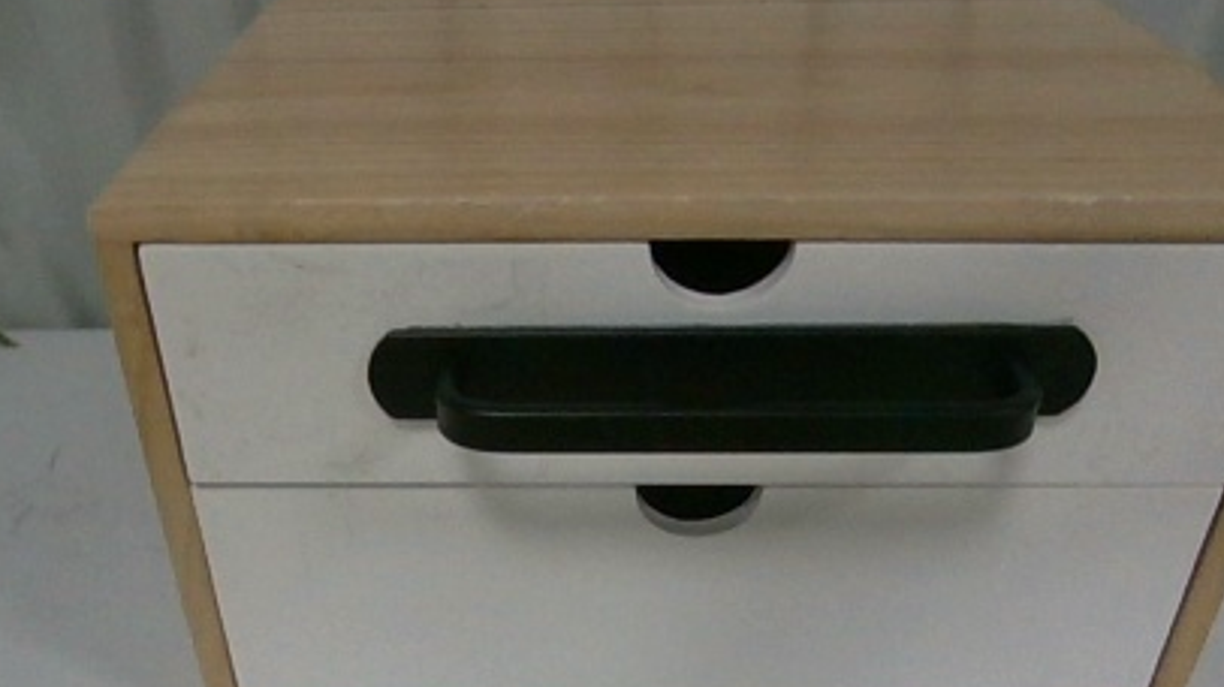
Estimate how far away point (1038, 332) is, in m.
0.33
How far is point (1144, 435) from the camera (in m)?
0.35
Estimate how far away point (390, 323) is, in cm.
33.4
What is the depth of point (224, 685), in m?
0.43
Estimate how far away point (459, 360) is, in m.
0.34
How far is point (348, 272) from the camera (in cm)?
32.7
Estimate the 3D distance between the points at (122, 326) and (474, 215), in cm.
10.7
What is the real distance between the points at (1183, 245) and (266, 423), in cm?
26.2
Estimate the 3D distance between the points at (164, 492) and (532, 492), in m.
0.12
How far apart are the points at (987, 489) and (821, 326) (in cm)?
8.5
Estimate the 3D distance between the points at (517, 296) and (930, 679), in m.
0.20
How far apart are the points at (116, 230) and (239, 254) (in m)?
0.03
